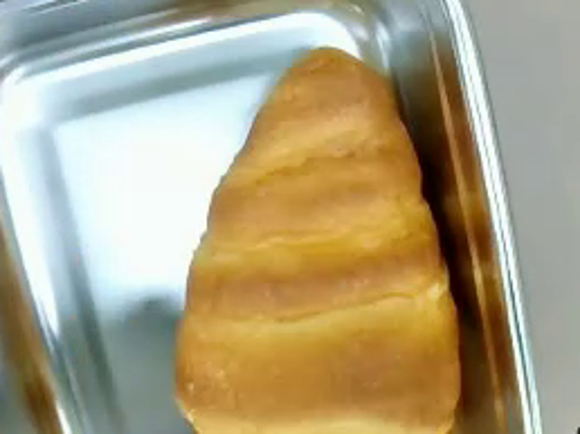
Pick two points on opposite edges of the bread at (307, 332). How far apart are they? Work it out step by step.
Physical span ≈ 6.4 cm
Edge pixels: (178, 332), (457, 332)
Apparent span = 457 − 178 = 279 px
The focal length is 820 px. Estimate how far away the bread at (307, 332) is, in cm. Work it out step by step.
Depth = focal length × physical span ÷ apparent span = 820 × 6.4 ÷ 279 = 18.8 cm
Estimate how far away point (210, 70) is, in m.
0.20
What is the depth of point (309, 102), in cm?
18.4
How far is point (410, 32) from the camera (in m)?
0.18
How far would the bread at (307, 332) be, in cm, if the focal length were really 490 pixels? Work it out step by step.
Depth = focal length × physical span ÷ apparent span = 490 × 6.4 ÷ 279 = 11.2 cm
